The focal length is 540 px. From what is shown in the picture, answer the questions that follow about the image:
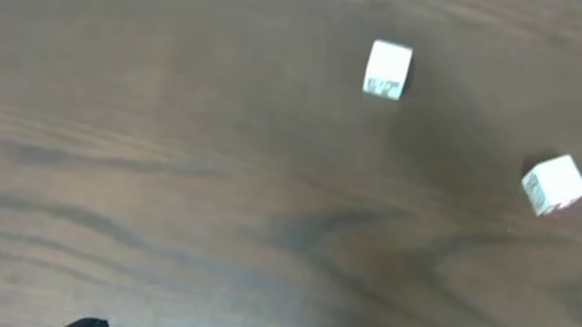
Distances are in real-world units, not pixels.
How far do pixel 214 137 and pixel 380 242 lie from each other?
148 millimetres

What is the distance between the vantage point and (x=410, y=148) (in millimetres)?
408

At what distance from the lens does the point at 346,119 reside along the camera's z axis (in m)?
0.419

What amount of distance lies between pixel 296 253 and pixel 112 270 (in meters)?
0.125

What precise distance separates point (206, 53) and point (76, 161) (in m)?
0.129

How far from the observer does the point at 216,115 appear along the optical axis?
423 mm

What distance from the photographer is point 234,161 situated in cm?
40.8

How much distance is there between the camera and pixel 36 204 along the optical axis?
1.312 ft

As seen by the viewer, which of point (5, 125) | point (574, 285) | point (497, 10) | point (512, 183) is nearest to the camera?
point (574, 285)

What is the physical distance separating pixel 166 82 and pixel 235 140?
75mm

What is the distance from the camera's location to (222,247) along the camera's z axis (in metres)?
0.384

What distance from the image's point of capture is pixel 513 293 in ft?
1.192

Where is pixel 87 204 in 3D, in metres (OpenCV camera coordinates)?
(-0.142, 0.029, 0.399)

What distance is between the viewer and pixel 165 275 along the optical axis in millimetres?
378

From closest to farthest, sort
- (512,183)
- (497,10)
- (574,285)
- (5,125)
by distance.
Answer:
(574,285) → (512,183) → (5,125) → (497,10)

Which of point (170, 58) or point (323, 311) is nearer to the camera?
point (323, 311)

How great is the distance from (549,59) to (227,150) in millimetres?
282

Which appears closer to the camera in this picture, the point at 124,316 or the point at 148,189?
the point at 124,316

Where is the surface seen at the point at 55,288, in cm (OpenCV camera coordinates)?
(-15.6, 8.3, 37.7)

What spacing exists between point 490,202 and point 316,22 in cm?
20.8

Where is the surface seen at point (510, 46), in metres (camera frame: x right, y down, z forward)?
(0.190, -0.101, 0.442)

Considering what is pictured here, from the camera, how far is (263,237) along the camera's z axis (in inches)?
15.17
